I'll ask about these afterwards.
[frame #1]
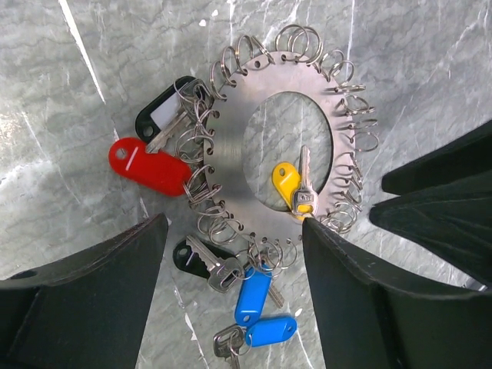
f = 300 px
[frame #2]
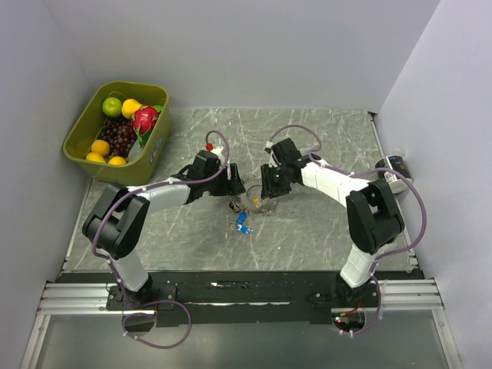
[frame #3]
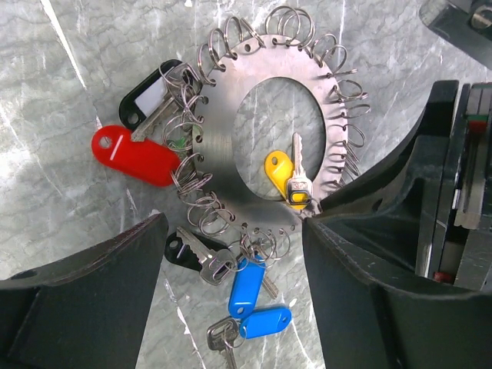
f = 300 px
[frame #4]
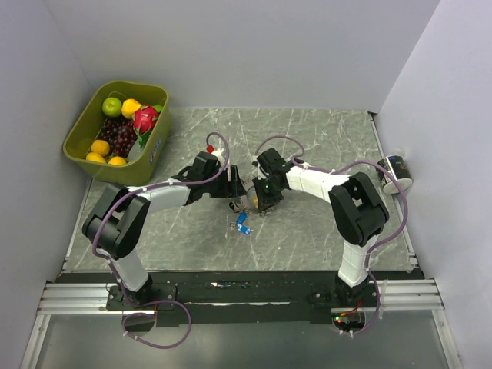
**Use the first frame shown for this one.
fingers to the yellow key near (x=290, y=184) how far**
8.5 cm from the fingertips.

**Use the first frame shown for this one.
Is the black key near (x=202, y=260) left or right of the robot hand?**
left

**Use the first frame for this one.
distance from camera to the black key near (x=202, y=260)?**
19.6 cm from the camera.

